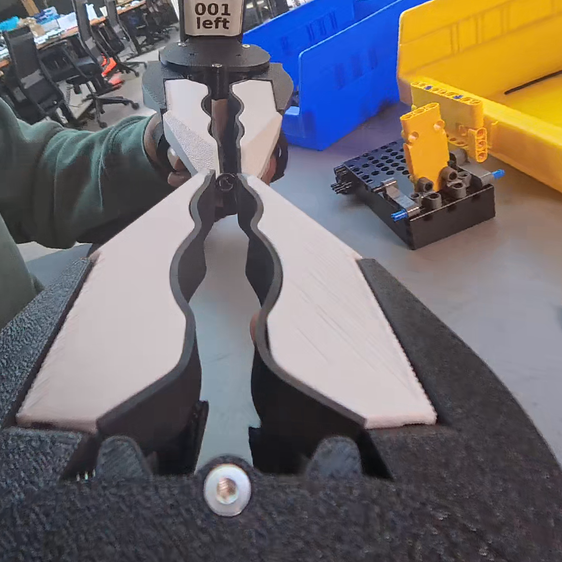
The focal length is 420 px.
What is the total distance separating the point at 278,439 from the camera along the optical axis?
20.9 cm

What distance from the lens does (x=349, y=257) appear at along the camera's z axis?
9.8cm

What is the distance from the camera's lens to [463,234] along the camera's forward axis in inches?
11.15

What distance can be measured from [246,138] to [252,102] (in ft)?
0.13

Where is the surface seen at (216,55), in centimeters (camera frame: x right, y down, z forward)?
(-4.3, -14.9, 25.3)

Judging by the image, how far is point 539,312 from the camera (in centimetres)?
23.0

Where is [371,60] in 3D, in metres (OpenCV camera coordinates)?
(0.089, -0.224, 0.405)

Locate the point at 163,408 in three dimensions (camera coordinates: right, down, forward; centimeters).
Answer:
(-2.0, 2.0, 7.1)

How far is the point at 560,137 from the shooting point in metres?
0.24

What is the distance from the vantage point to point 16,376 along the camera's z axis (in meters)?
0.07

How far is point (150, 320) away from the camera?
7.9 centimetres

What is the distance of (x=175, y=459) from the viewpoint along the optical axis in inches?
8.46

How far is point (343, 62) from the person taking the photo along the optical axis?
1.256 feet
